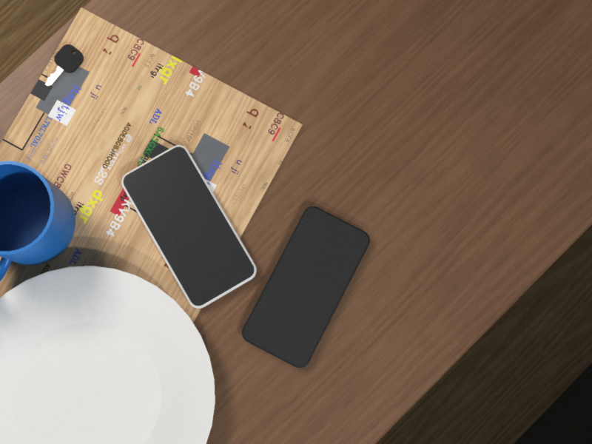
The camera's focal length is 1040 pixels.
What's the camera's distance to the phone at column 305, row 287?
Answer:
1007 millimetres
what depth is the surface at column 322, row 234 at
Answer:
1014 millimetres
Estimate depth: the key at column 66, row 62.
Answer:
1037 millimetres
Work out how far the surface at column 324, row 274 is from the camera's viewpoint.
Answer:
1009 millimetres
Tell me how far into the scene the surface at column 63, row 288 sits, measured from the camera.
Answer:
993 millimetres
How much distance lies between the phone at column 305, row 287 and the key at column 66, row 62, point to point?
Answer:
329 millimetres
Check: the surface at column 316, row 1 nearer than 400 millimetres to camera? True or false?
Answer:
false
Distance of the surface at column 72, row 267 from the lens?
Answer:
990 millimetres
